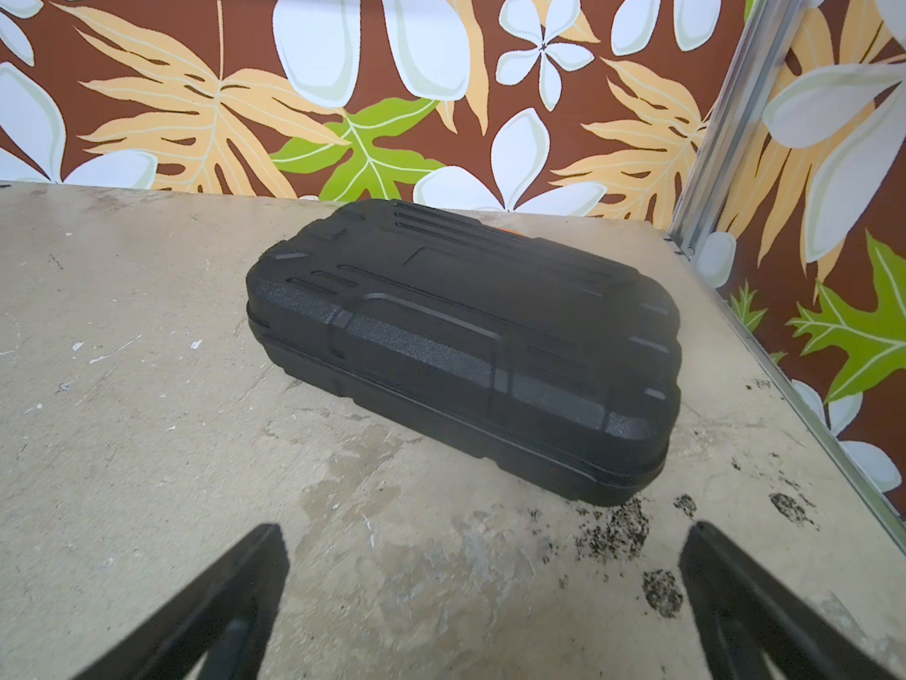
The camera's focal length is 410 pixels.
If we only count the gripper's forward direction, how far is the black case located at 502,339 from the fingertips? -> Roughly 11.4 centimeters
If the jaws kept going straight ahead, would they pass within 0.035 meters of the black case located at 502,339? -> Yes
